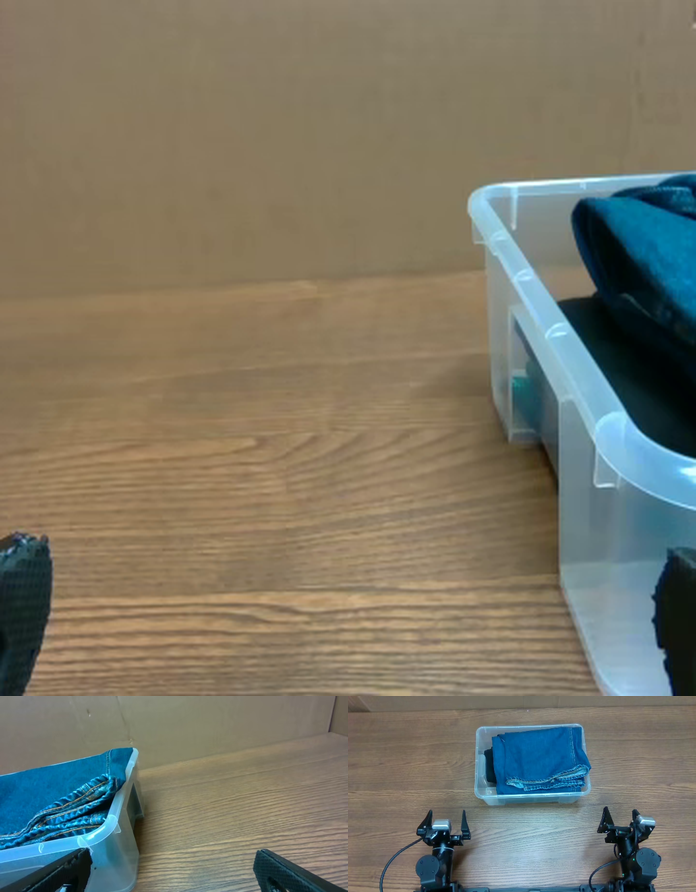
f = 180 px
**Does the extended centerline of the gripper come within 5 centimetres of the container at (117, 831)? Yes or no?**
no

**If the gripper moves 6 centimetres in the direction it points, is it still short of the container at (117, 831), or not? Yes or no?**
yes

